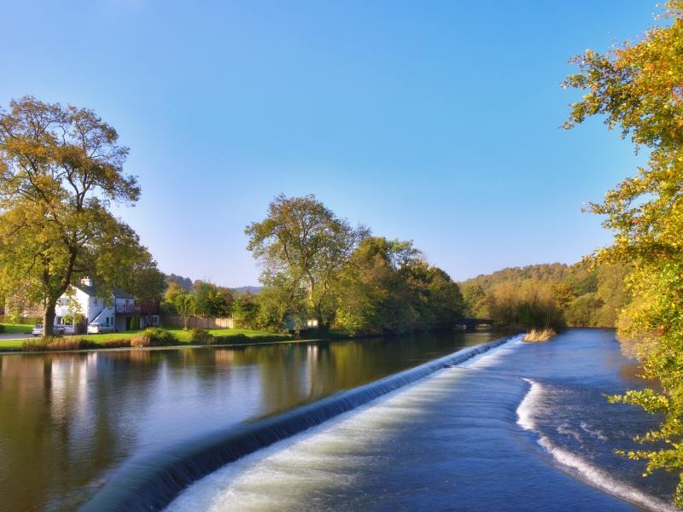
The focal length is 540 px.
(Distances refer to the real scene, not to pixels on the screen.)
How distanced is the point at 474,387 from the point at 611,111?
1470 centimetres

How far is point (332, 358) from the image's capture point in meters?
34.0

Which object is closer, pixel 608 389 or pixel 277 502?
pixel 277 502

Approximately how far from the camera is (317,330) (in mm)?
58375

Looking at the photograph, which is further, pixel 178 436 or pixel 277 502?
pixel 178 436

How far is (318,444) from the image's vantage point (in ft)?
41.8

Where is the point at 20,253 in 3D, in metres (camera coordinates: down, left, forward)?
(-0.18, 19.56, 32.75)

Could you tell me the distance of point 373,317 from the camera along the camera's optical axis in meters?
67.1

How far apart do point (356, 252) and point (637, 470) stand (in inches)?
2147

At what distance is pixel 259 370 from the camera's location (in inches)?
1025

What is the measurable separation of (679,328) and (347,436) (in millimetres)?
8848

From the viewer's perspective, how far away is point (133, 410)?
15516 millimetres

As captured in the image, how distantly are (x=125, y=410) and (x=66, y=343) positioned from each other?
20.9 metres

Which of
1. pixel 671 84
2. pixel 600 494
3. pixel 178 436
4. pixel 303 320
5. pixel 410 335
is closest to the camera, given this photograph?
pixel 671 84

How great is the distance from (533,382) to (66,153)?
97.4ft

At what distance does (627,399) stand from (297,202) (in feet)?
159

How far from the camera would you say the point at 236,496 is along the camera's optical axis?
30.4ft

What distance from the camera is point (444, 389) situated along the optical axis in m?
21.1

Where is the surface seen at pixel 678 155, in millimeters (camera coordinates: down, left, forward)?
(-1460, -4904, 7836)

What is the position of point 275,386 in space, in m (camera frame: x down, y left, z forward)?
(5.05, 2.55, 20.73)

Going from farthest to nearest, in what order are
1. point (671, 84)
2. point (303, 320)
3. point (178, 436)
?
point (303, 320)
point (178, 436)
point (671, 84)

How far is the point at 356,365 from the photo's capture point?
98.2ft

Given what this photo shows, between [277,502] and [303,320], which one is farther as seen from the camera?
[303,320]
